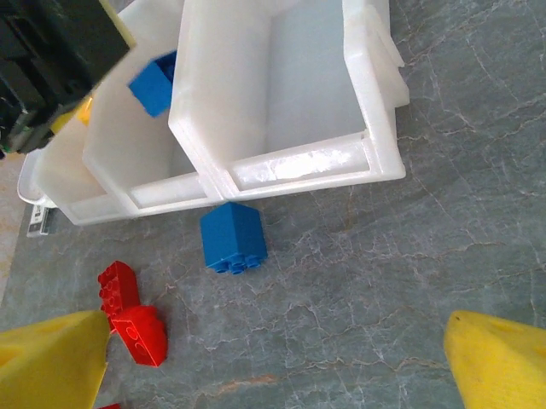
Q1. Find the depth of the bins @ <299, 166>.
A1. About 19.2 centimeters.

Q2. Given point <490, 262> and point <125, 348>, return the one closer to the camera.
A2. Point <490, 262>, it seems.

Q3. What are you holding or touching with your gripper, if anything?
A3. Nothing

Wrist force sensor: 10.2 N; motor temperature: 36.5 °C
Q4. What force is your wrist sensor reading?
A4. 10.2 N

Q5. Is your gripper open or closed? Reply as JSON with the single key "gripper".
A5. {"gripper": "open"}

Q6. Say the depth of point <448, 38>.
A6. Looks like 19.7 centimeters.

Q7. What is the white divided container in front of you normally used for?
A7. It is normally used for sorting and storing small items.

Q8. Where along the depth axis is point <423, 79>, counting from the camera?
A8. Close to 20.1 centimeters.

